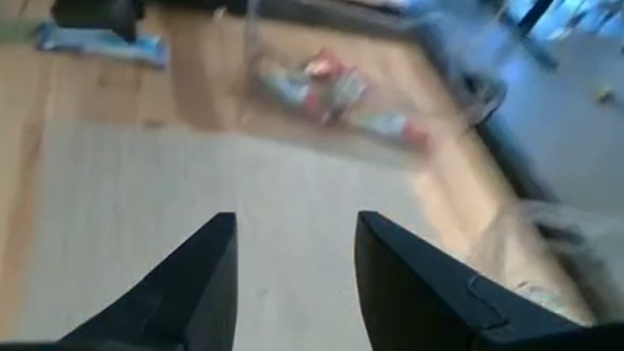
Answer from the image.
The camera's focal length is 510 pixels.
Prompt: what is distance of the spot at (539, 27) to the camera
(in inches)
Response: 136.6 inches.

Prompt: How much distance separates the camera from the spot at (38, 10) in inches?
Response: 20.4 inches.

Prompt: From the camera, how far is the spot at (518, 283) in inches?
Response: 20.4 inches.

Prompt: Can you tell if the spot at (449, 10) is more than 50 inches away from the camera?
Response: Yep.

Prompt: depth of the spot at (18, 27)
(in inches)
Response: 19.2 inches.

